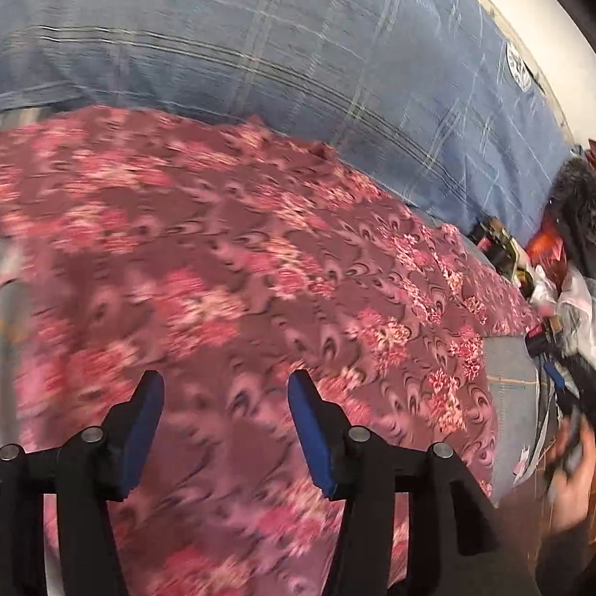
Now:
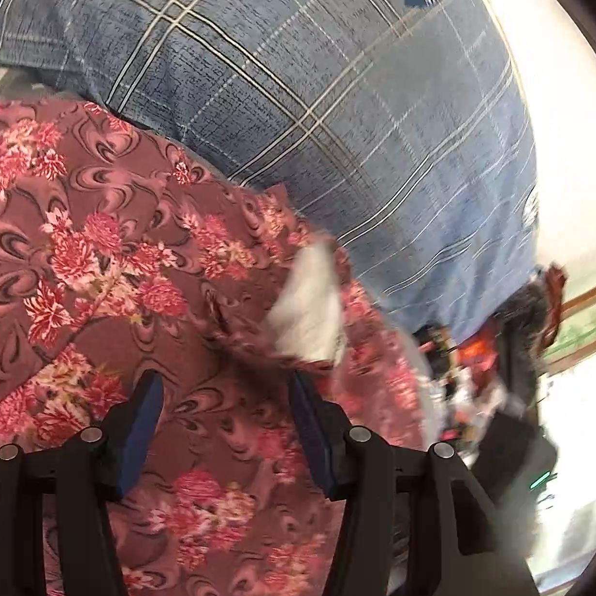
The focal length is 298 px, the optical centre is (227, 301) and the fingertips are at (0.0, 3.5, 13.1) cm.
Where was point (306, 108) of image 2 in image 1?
[240, 55]
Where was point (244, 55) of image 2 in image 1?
[180, 42]
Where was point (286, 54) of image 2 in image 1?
[207, 27]
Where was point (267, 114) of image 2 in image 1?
[217, 71]
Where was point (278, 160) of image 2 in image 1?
[243, 98]
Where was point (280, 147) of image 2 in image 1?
[239, 89]
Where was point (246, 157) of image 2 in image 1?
[221, 107]
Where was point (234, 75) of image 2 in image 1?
[180, 56]
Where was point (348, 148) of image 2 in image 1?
[291, 69]
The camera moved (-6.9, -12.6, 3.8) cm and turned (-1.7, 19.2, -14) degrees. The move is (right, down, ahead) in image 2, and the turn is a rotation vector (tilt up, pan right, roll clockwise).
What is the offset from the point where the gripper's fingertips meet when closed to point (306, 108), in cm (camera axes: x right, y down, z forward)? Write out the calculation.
Match in image 1: (240, 55)
Lens distortion: too large to triangulate
Estimated depth ≈ 22.1 cm
Right of the camera ≈ 7.1 cm
Down from the camera ≈ -17.5 cm
Offset = (right, down, depth) - fingertips = (7.1, -17.5, 22.1) - (0.0, 3.5, 13.1) = (7.1, -21.0, 9.0) cm
Between the fingers? no
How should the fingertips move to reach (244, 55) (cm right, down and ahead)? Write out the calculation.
Match in image 1: (180, 42)
Lens distortion: noticeable, but triangulation still works here
With the camera's turn undone = (180, 42) rotated by (1.7, -19.2, 14) degrees = (143, -12)
Shift in x = 143 - 244 = -101 px
Pixels from centre = 143 - 227 = -84 px
Depth = (focal length × move right - pixels from centre × move ahead) / shift = (298 × (-6.9) - (-84) × 3.8) / (-101) = (-2056.2 - (-319.2)) / (-101) = -1737 / (-101) = 17.2 cm
Right of the camera ≈ 1.3 cm
Down from the camera ≈ -19.1 cm
Offset = (right, down, depth) - fingertips = (1.3, -19.1, 17.2) - (0.0, 3.5, 13.1) = (1.3, -22.6, 4.1) cm
Between the fingers? no
